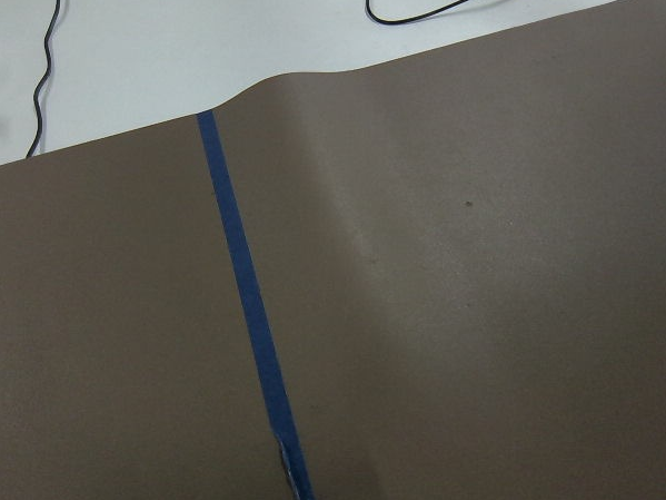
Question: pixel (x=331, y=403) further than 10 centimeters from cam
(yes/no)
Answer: Yes

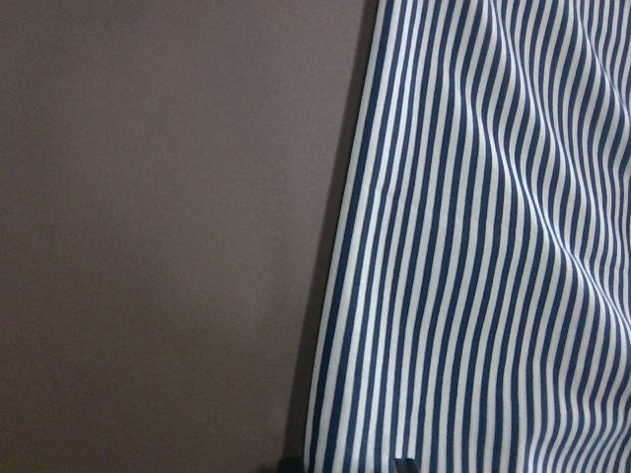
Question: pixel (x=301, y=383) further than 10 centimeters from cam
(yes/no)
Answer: Yes

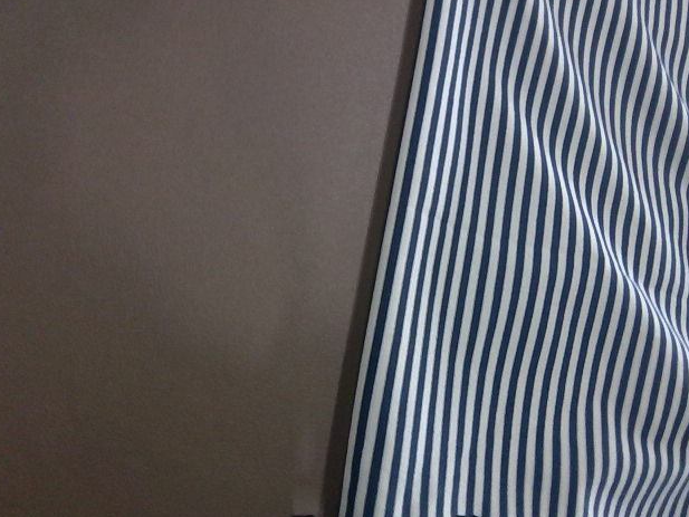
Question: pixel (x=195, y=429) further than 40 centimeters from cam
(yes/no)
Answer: No

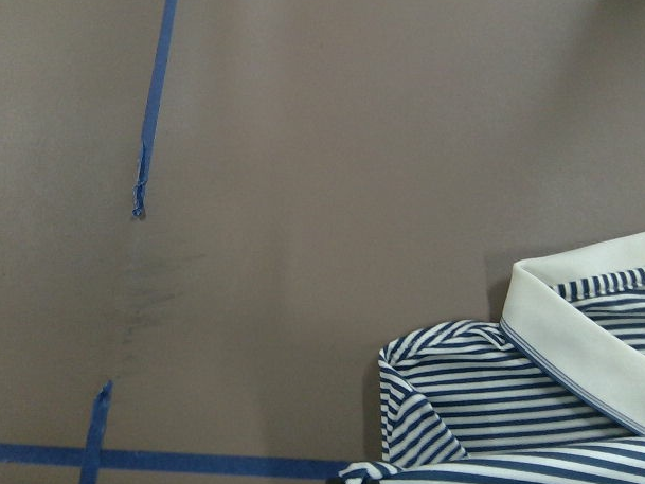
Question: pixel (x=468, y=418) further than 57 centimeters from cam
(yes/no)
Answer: No

